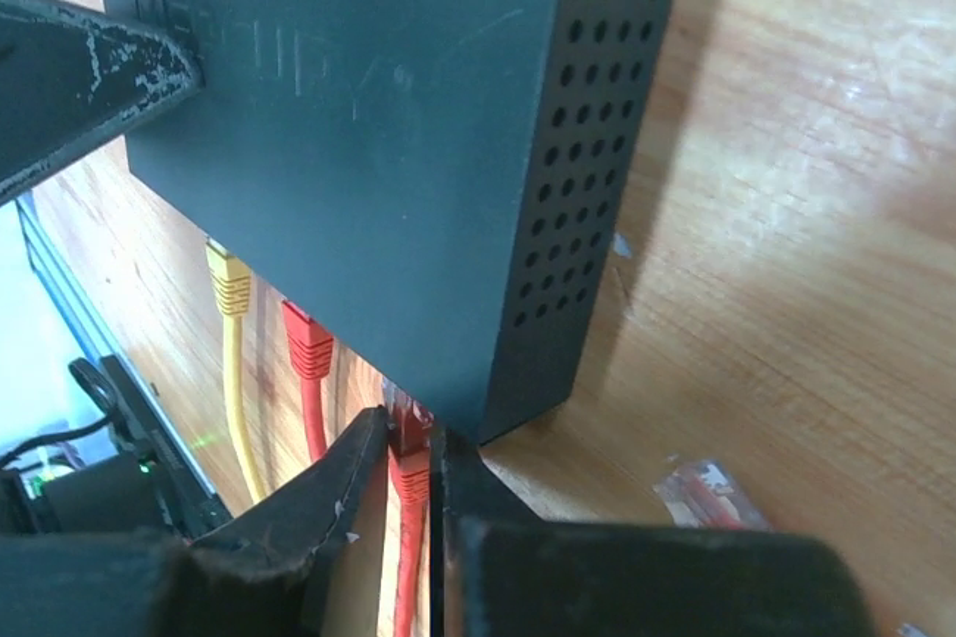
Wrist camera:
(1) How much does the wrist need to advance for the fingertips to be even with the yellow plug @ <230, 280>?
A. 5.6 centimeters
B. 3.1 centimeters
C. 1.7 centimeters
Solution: A
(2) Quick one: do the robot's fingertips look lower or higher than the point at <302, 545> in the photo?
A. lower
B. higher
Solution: B
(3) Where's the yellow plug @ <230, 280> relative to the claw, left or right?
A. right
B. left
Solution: B
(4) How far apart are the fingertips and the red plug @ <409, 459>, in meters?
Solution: 0.009 meters
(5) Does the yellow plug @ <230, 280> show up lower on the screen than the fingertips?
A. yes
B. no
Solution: B
